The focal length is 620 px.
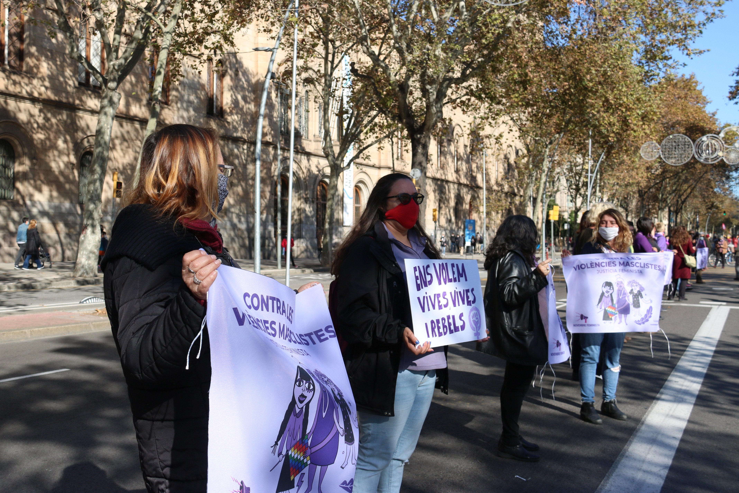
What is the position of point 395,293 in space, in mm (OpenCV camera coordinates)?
(138, 246, 3250)

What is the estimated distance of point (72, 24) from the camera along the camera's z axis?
23625 mm

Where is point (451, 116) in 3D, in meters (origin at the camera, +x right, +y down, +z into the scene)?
(7.07, -11.18, 53.12)

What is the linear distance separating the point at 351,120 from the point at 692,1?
55.1ft

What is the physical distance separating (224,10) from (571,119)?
49.7 ft

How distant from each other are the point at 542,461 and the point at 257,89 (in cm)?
3108

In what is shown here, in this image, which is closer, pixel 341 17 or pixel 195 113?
pixel 341 17

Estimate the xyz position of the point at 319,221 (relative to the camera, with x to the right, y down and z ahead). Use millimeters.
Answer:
(-3039, -1554, 37969)

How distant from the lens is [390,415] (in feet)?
9.72

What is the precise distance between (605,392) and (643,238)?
16.4 ft

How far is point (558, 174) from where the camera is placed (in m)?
47.4

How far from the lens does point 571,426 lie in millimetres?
5570

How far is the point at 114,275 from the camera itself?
1.81m

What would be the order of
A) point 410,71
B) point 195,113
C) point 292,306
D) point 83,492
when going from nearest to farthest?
point 292,306
point 83,492
point 410,71
point 195,113

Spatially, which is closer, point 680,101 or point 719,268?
point 719,268

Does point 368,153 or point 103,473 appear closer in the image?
point 103,473

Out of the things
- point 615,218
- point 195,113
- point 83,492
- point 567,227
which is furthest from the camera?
point 567,227

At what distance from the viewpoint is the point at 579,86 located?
865 inches

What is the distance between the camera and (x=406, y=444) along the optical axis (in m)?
3.13

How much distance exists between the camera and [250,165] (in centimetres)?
3259

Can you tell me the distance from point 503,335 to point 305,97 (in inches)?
1313

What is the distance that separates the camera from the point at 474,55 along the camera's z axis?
66.6 ft

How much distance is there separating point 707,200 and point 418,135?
2232 inches
